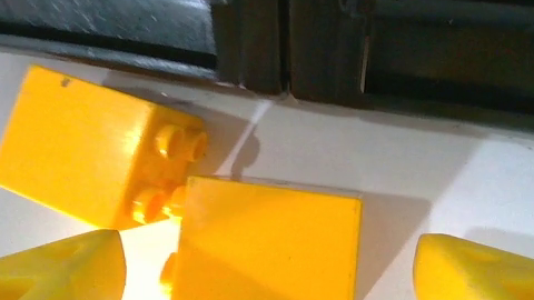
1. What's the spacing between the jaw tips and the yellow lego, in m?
0.003 m
